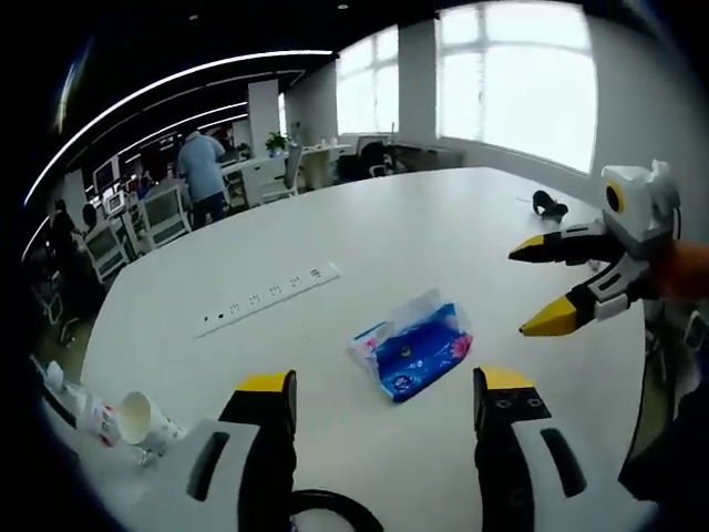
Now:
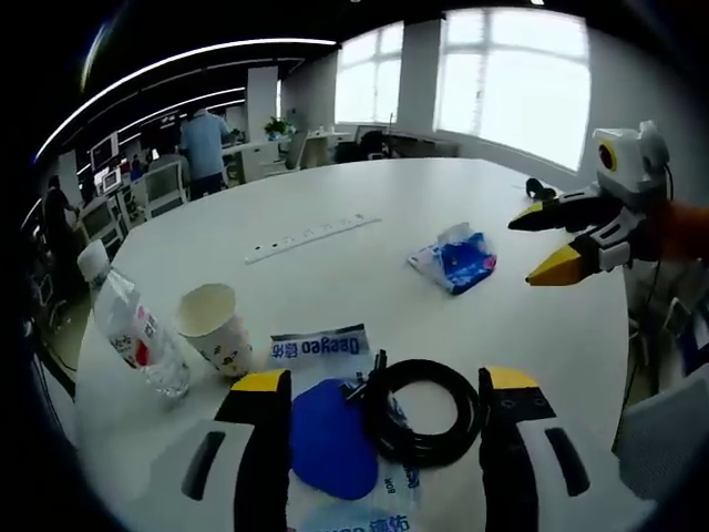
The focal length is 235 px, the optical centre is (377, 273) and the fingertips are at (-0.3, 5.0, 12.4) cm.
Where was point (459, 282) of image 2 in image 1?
[404, 386]
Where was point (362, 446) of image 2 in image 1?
out of view
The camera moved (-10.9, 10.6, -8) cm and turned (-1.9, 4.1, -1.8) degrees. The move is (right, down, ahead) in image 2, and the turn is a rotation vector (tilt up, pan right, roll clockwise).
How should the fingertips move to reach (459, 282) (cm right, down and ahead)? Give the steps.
In image 1: (404, 386)
Lens distortion: too large to triangulate
Depth by eye ~ 32.3 cm
Right of the camera ~ 11.8 cm
Down from the camera ~ 1.3 cm
Offset = (right, down, depth) - fingertips = (11.8, 1.3, 32.3) - (-0.3, 5.0, 12.4) = (12.1, -3.7, 19.9) cm
Would the fingertips close on that exact spot? no
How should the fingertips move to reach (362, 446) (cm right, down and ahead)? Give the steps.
In image 1: out of view, so can't triangulate
Depth by eye ~ 14.8 cm
Right of the camera ~ -1.1 cm
Down from the camera ~ 13.6 cm
Offset = (right, down, depth) - fingertips = (-1.1, 13.6, 14.8) - (-0.3, 5.0, 12.4) = (-0.8, 8.6, 2.4) cm
Would the fingertips close on that exact spot? no
